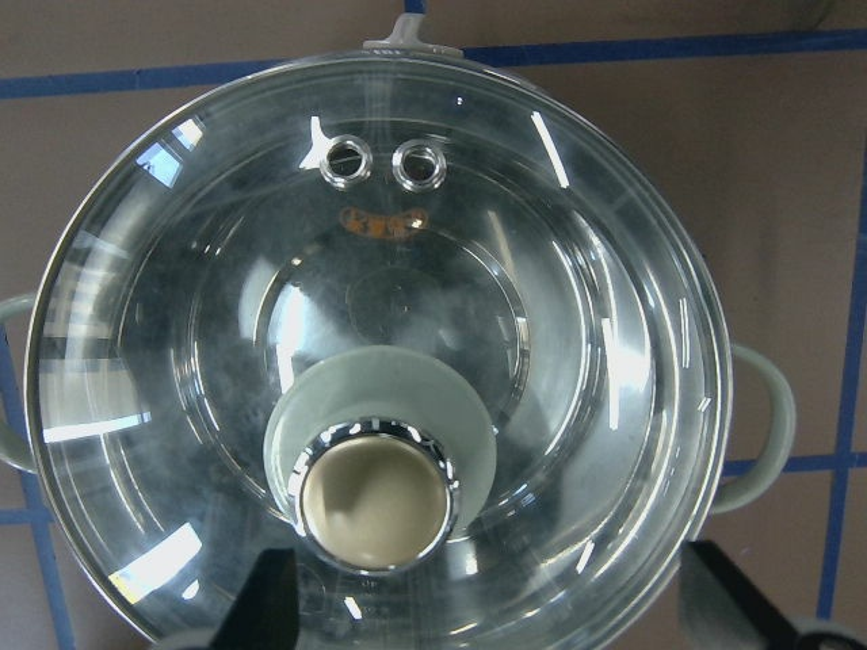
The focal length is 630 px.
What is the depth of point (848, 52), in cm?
32.2
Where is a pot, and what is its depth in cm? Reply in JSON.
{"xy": [374, 318], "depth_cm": 29.4}
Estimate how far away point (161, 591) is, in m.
0.230
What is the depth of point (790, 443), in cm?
23.8
